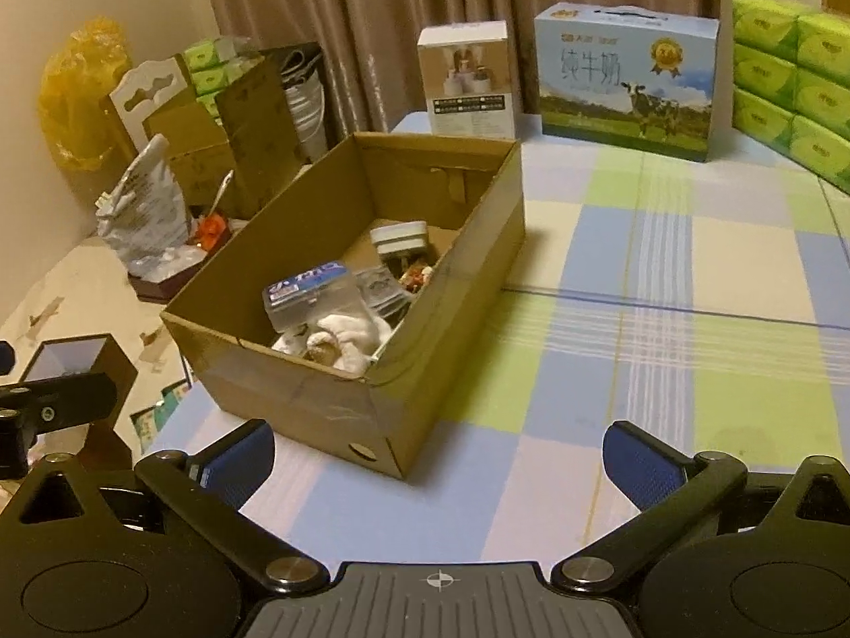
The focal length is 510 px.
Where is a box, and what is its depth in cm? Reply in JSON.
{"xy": [461, 185], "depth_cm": 57.6}
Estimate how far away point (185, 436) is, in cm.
44.5
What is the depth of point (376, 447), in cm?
36.1
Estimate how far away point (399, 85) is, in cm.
173.4
